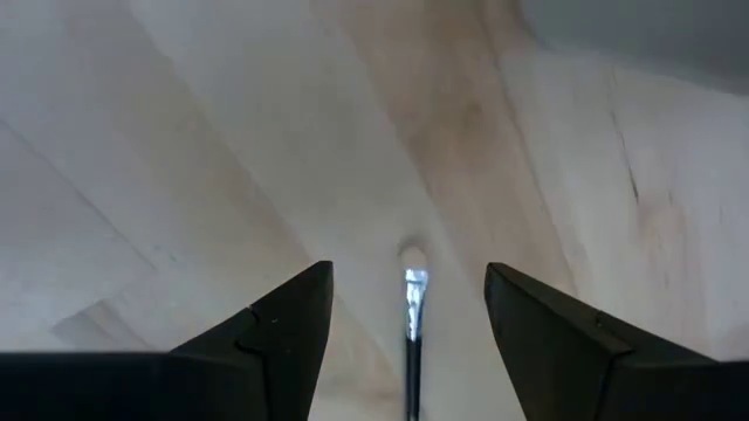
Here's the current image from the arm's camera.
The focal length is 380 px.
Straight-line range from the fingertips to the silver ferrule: 1.2 in.
